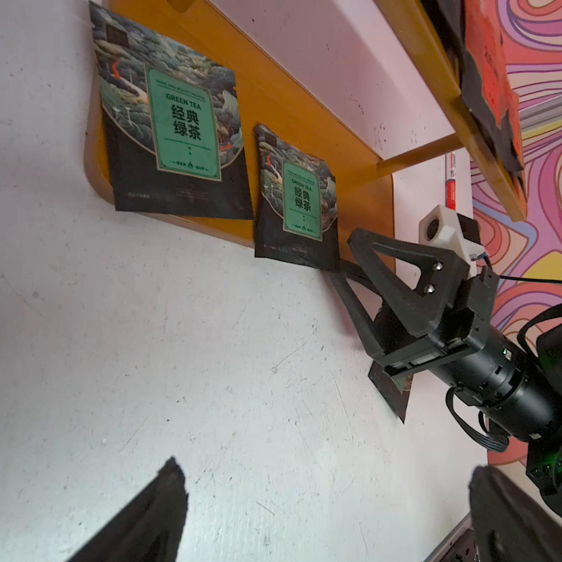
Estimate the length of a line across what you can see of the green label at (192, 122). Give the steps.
Physical span ≈ 3.5 cm
Edge pixels: (152, 127), (214, 120)
Apparent span = sqrt((214 - 152)^2 + (127 - 120)^2) = 62 px
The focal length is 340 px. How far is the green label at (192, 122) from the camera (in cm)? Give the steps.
Distance from the camera = focal length * physical span / apparent span = 340 * 3.5 / 62 = 19.2 cm
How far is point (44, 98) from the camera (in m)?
0.146
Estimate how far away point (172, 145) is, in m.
0.176
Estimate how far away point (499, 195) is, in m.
0.245
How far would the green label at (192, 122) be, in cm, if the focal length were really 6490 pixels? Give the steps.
Distance from the camera = focal length * physical span / apparent span = 6490 * 3.5 / 62 = 366.4 cm
